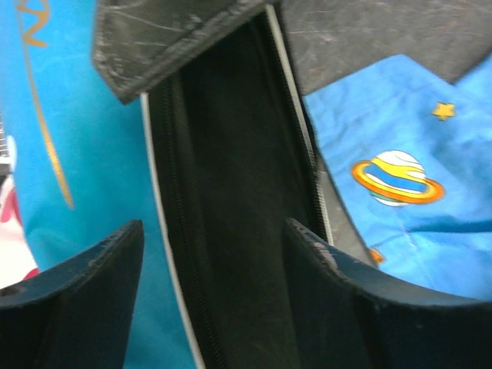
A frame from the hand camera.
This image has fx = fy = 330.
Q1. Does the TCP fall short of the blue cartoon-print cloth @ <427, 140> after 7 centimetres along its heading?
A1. yes

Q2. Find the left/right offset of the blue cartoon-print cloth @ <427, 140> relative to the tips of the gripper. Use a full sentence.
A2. The arm's lateral step to align the jaws with the blue cartoon-print cloth @ <427, 140> is 5.7 inches right.

